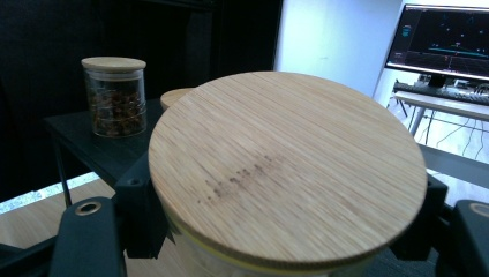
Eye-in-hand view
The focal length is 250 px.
1. longest dimension the jar seen at [114, 74]
Measure in centimetres. Leave out the unit.
9.7
2. Which of these is closer to the viewer: the monitor or the round wooden lid seen at [299, 135]?
round wooden lid
